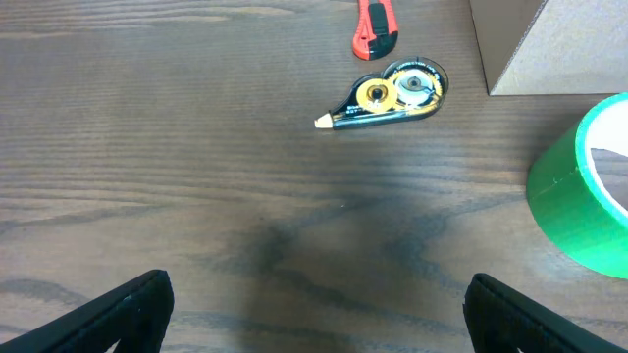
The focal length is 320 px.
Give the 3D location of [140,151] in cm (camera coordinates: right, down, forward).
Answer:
(-14.8, -2.1, 27.0)

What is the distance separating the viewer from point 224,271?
21.2 centimetres

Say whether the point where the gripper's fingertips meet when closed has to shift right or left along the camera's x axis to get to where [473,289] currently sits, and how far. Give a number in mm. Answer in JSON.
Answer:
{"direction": "right", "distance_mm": 47}

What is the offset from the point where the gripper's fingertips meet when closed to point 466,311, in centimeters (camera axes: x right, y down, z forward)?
(4.7, 0.8, 0.1)

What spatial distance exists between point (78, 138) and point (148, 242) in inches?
5.42

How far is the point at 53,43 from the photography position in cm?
36.2

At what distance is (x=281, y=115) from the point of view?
0.269 meters

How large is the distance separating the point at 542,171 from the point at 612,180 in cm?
6.0

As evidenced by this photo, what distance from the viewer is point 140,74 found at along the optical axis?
0.317 metres

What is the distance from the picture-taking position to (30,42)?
14.46 inches

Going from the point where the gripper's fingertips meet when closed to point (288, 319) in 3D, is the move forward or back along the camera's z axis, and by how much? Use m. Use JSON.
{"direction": "forward", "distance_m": 0.098}

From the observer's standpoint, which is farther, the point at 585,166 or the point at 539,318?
the point at 585,166

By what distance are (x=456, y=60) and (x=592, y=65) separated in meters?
0.094

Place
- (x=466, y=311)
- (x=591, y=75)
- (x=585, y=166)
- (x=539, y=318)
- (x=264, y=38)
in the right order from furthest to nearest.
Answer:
(x=264, y=38)
(x=591, y=75)
(x=585, y=166)
(x=466, y=311)
(x=539, y=318)

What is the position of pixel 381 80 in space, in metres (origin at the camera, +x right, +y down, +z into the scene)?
(0.051, -0.074, 0.247)

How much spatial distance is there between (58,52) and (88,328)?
1.346 ft

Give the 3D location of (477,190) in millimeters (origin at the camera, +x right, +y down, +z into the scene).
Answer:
(111, 10, 217)

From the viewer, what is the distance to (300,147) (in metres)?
0.251

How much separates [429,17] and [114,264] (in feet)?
1.119

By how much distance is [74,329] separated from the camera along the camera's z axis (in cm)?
6.2

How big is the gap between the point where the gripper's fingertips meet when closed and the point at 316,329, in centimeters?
11.0

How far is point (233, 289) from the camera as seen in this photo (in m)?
0.206

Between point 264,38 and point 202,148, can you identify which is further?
point 264,38

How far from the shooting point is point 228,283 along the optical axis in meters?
0.208

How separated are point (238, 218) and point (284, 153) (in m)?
0.061

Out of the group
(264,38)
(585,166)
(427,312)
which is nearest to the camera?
(585,166)

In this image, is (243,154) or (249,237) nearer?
(249,237)
